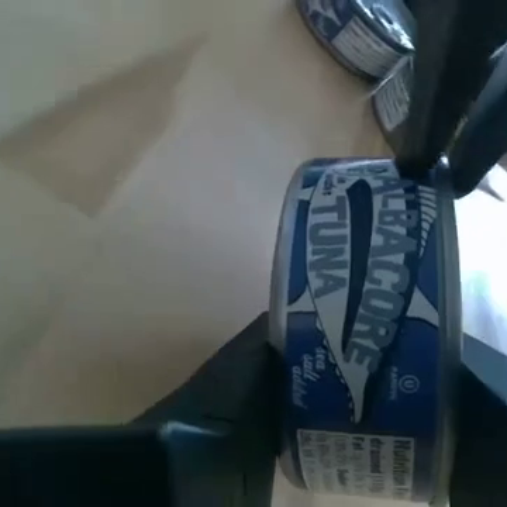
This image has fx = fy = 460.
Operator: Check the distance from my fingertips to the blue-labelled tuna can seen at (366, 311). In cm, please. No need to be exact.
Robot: 3 cm
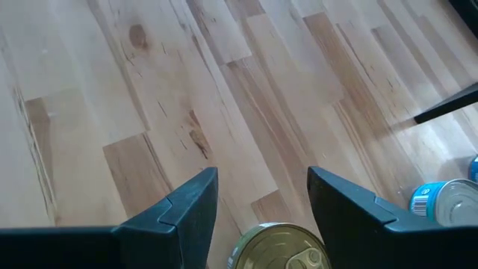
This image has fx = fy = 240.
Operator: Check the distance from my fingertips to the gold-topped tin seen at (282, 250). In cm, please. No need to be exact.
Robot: 11 cm
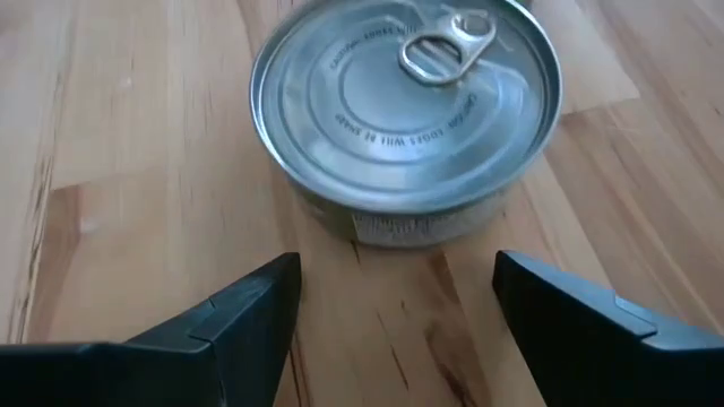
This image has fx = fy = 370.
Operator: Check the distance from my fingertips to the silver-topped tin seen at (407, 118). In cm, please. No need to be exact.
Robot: 5 cm
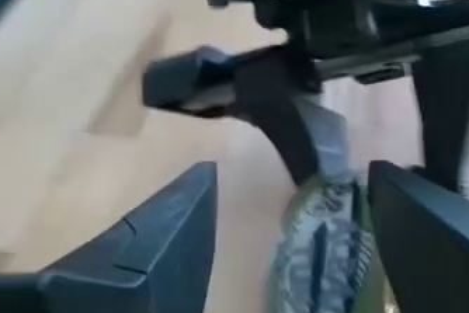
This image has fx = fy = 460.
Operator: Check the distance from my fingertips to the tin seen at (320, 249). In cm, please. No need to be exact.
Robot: 2 cm
